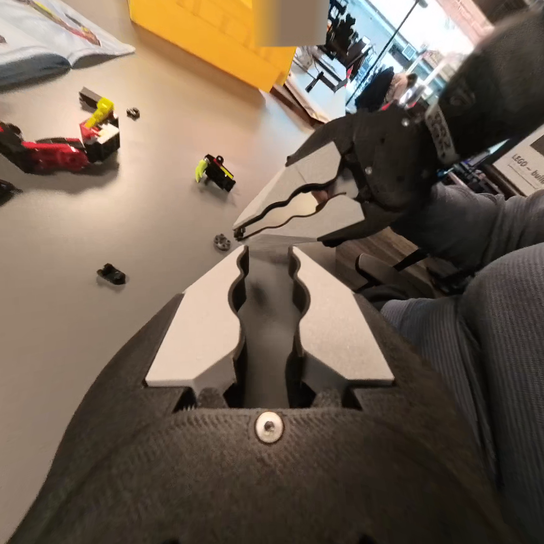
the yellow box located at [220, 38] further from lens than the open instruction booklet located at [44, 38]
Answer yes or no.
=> yes
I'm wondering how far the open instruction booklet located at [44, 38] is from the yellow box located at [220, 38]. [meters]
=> Straight line: 0.296 m.
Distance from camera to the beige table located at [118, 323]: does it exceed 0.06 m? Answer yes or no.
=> yes
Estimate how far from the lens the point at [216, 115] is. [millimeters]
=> Around 338 mm.
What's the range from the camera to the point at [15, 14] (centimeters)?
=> The camera is 21.5 cm from the point at [15, 14].
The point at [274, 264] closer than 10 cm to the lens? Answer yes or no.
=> no
